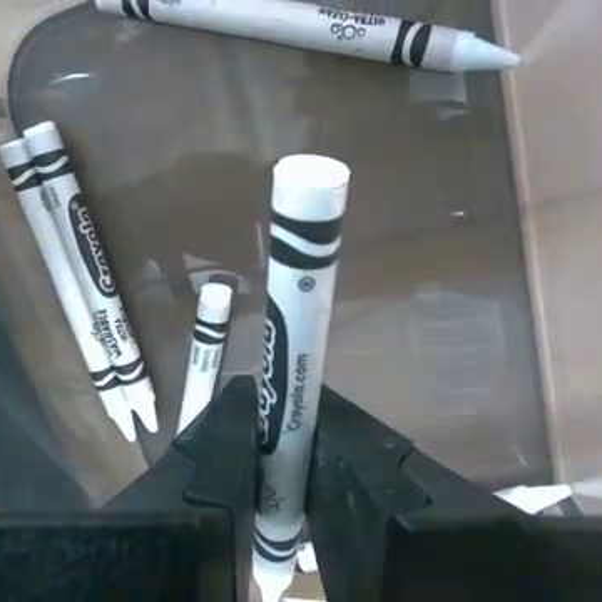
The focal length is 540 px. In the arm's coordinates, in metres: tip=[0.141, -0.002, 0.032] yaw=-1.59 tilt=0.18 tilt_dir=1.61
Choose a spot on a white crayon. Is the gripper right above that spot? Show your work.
White crayon: pixel (12, 151)
Going straight down, the gripper lands at: (292, 322)
Gap right in the picture ≈ -0.073 m
Gap up in the picture ≈ 0.046 m
Picture right, in the arm's axes = (cos(yaw), sin(yaw)) = (cos(-1.59), sin(-1.59)) = (-0.019, -1.000)
Picture up, in the arm's axes = (-sin(yaw), cos(yaw)) = (1.000, -0.019)
Move = gap right × picture right + gap up × picture up = -0.073 × (-0.019, -1.000) + 0.046 × (1.000, -0.019) = (0.047, 0.072) m
New position = tip + move = (0.141, -0.002) + (0.047, 0.072) = (0.188, 0.070) m
Distance to move = √(0.047² + 0.072²) = 0.086 m
Lined up (within 0.02 m)? 0.086 ≥ 0.02, so no
